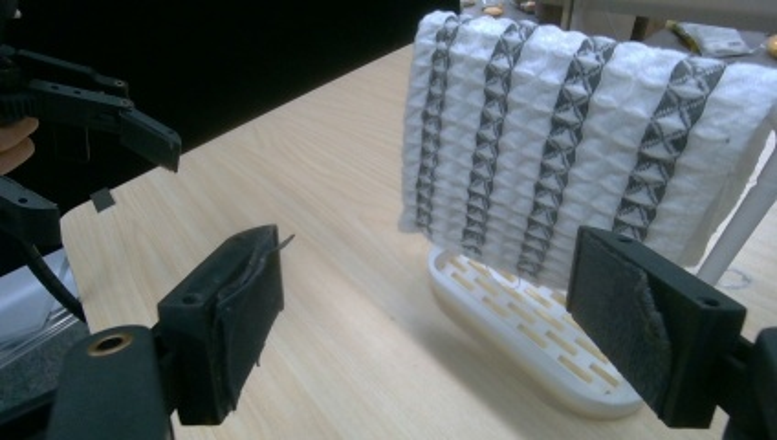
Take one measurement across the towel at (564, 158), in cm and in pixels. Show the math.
Real size ≈ 14.3 cm
Edges: (405, 128), (738, 192)
Apparent size = √((738 - 405)² + (192 - 128)²) = 339 px
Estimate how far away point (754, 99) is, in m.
0.113
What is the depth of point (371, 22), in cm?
139.0
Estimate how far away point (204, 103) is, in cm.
101.9
